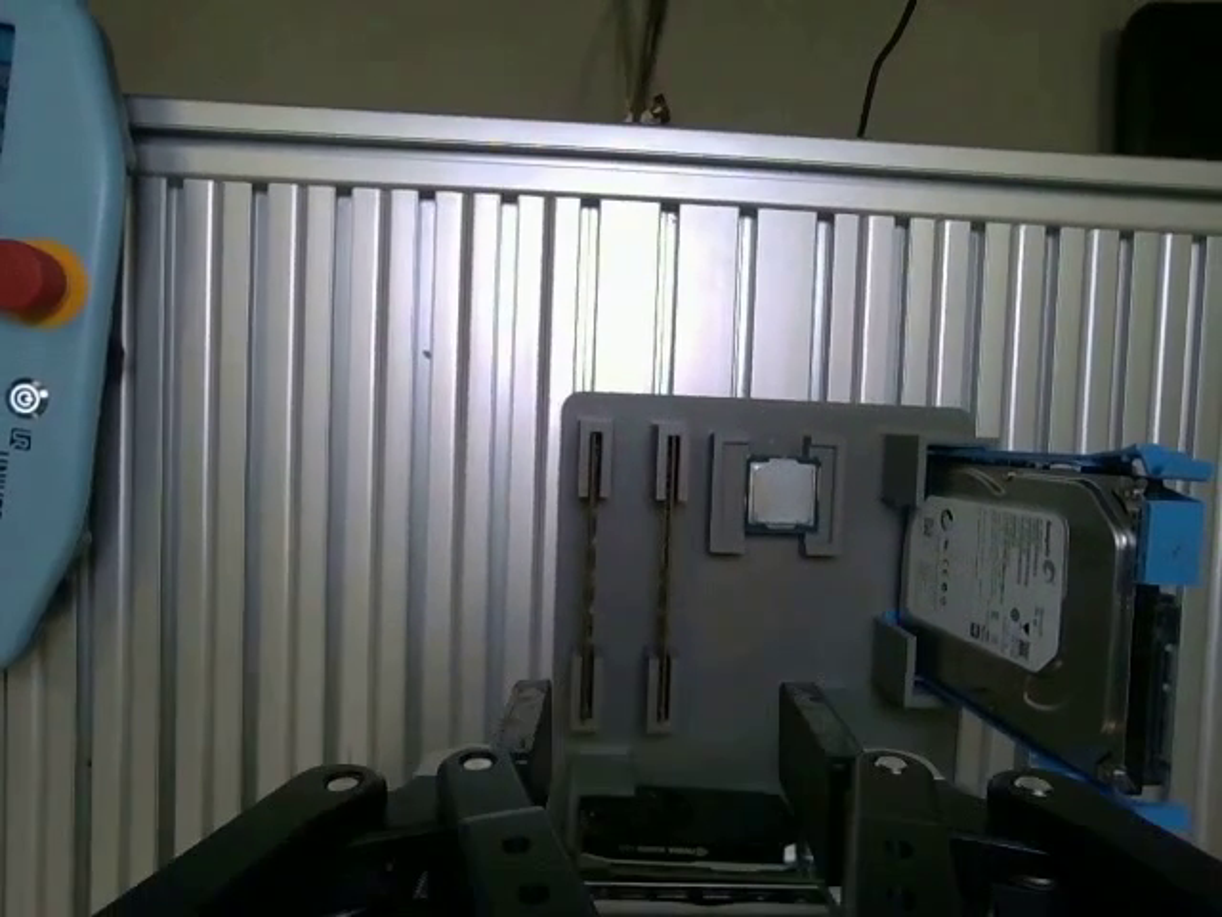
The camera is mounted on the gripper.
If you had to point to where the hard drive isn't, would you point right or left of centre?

left

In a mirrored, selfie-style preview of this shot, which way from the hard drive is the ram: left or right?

right

